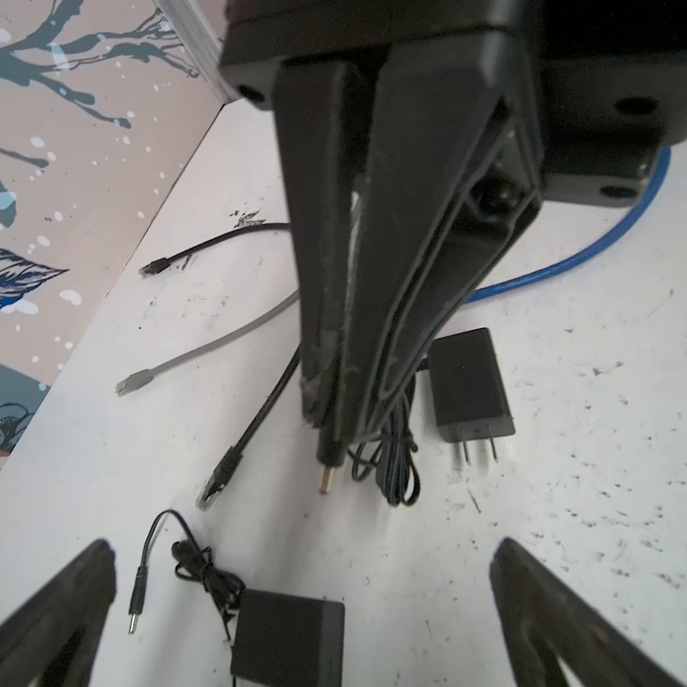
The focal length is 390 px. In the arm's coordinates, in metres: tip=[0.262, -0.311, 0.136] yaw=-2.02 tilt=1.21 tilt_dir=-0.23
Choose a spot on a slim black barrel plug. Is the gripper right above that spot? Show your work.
Slim black barrel plug: at (328, 460)
Going straight down, the gripper lands at: (433, 608)
Error right in the picture ≈ 0.010 m (measured parallel to the ground, though from here the point appears left of the landing spot)
Error up in the picture ≈ 0.020 m
Picture right, in the arm's axes = (cos(yaw), sin(yaw)) = (cos(-2.02), sin(-2.02)) = (-0.434, -0.901)
Picture up, in the arm's axes = (-sin(yaw), cos(yaw)) = (0.901, -0.434)
Move = error right × picture right + error up × picture up = 0.010 × (-0.434, -0.901) + 0.020 × (0.901, -0.434) = (0.014, -0.018) m
Target = tip + move = (0.262, -0.311) + (0.014, -0.018) = (0.276, -0.329) m
Distance to move = √(0.014² + (-0.018)²) = 0.023 m
Lined up (within 0.02 m)? 0.023 ≥ 0.02, so no
